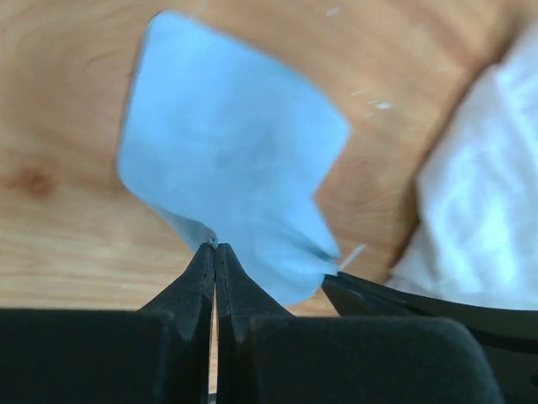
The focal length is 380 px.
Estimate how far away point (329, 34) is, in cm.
19.3
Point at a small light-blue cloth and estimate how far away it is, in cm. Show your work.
Position in the image: (235, 132)
Edges: (185, 241), (290, 68)
Apparent size = √((290 - 185)² + (241 - 68)²) = 202 px
Real size ≈ 10.0 cm
Distance from the camera = focal length × real size / apparent size = 380 × 10.0 / 202 = 18.8 cm
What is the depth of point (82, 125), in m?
0.152
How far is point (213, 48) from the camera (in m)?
0.166
